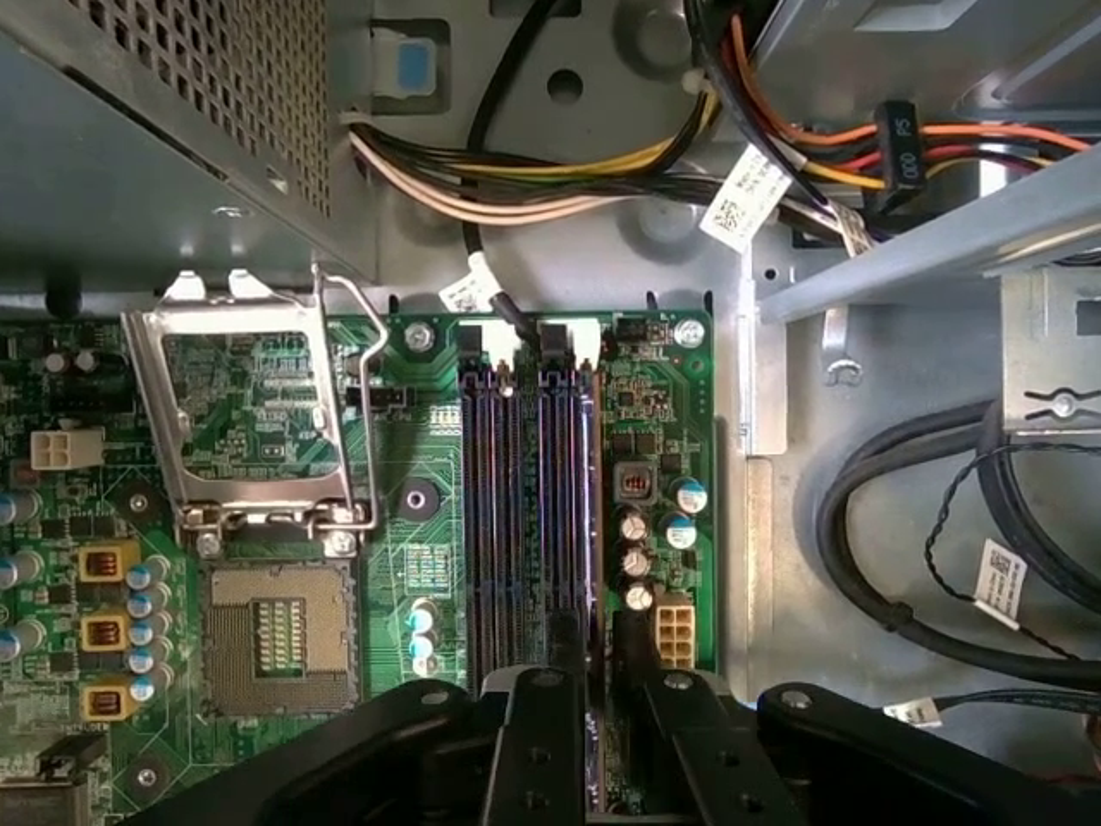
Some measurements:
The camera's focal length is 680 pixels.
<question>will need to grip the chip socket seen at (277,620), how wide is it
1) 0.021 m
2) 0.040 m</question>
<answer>2)</answer>
